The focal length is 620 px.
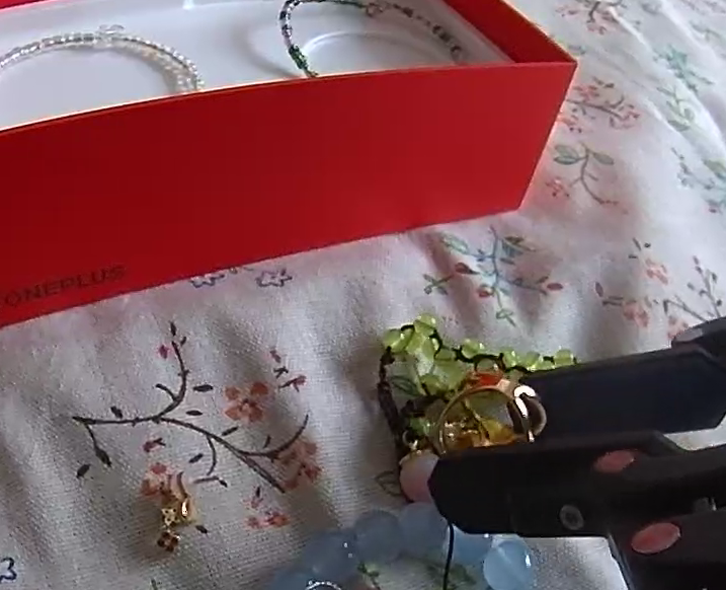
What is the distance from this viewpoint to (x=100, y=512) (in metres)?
0.15

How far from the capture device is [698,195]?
0.889ft

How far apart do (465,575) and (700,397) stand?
6.6cm

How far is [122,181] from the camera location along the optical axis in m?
0.16

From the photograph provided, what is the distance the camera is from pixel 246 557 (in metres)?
0.15

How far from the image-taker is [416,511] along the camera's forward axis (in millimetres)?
164

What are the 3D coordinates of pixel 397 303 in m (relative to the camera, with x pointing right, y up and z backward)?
(0.009, -0.002, -0.203)

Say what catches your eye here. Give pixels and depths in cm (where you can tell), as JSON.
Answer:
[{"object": "dark green bead bracelet", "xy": [370, 20]}, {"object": "clear bead bracelet", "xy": [77, 61]}, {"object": "small gold charm", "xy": [173, 519], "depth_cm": 15.0}, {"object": "red box", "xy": [239, 213], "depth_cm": 18.7}]

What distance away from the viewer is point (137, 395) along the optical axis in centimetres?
16.6

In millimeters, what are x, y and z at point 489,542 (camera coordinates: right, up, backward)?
(30, -56, -163)

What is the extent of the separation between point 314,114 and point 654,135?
17.7cm

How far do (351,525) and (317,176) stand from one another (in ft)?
0.29

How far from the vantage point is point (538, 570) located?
16.3cm

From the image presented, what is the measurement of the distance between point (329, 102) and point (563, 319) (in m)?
0.09

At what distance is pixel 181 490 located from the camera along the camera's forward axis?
15.5 centimetres

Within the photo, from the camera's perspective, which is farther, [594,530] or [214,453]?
[214,453]

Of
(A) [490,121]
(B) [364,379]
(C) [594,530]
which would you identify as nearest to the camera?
(C) [594,530]

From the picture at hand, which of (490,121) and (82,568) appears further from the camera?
(490,121)
